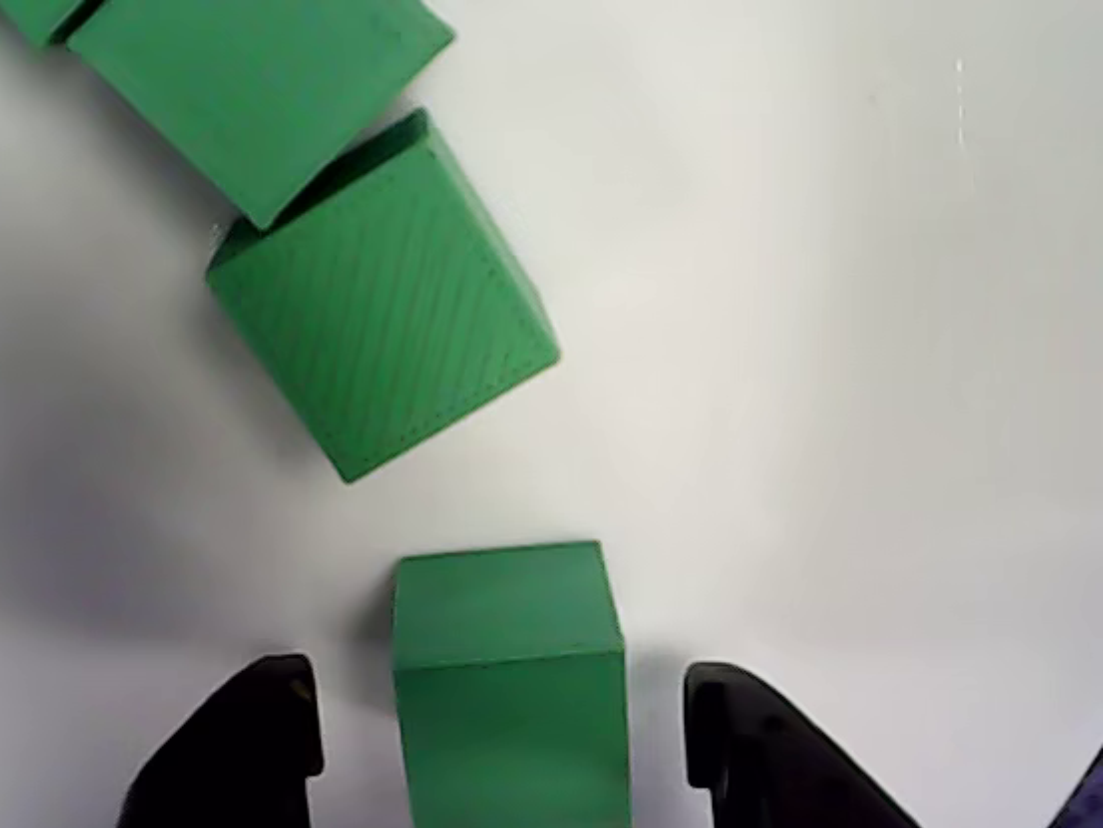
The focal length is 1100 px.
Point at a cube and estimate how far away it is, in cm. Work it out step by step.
Position in the image: (507, 637)
Opposite edges: (397, 705), (625, 684)
Span in the image = sqrt((625 - 397)^2 + (705 - 684)^2) = 229 px
Actual span ≈ 2.1 cm
Distance = focal length * actual span / span in the image = 1100 * 2.1 / 229 = 10.1 cm
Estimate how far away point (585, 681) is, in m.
0.099
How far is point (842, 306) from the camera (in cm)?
10.6
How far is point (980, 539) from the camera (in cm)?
11.8
